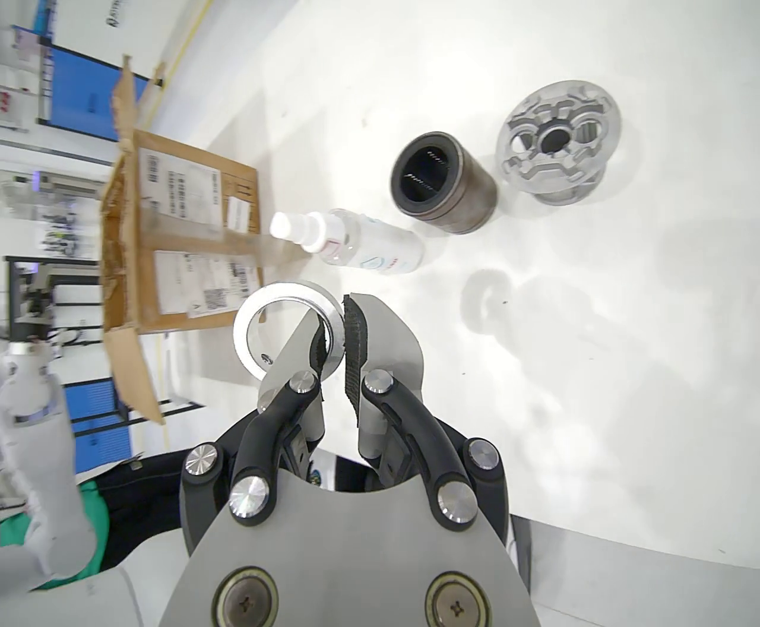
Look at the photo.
> Does the bottle stretch wider than 2 cm? Format: JSON
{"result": true}
